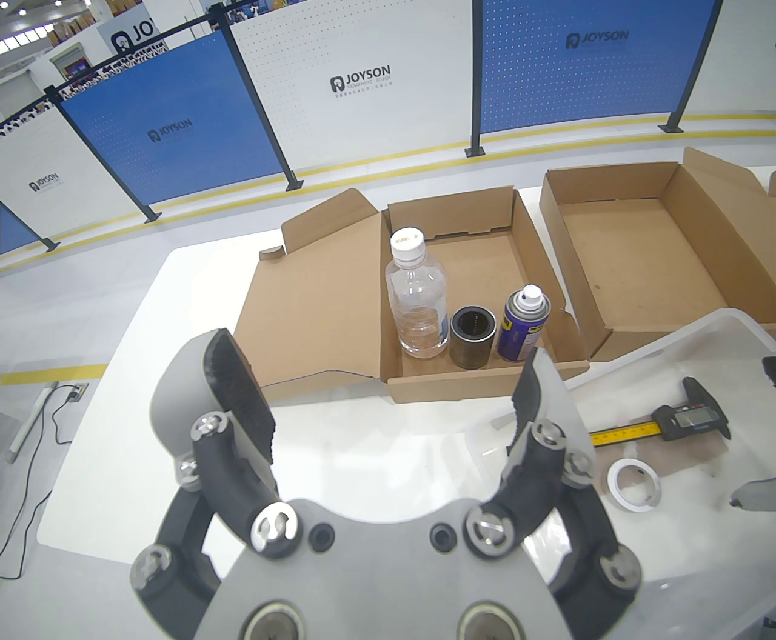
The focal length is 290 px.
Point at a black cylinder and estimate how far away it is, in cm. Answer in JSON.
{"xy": [473, 327], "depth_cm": 34.2}
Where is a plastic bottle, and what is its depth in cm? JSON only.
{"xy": [416, 280], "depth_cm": 29.6}
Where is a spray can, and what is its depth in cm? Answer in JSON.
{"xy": [526, 310], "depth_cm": 28.9}
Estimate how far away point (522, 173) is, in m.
1.94
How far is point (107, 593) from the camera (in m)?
0.31
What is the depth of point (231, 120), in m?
2.05
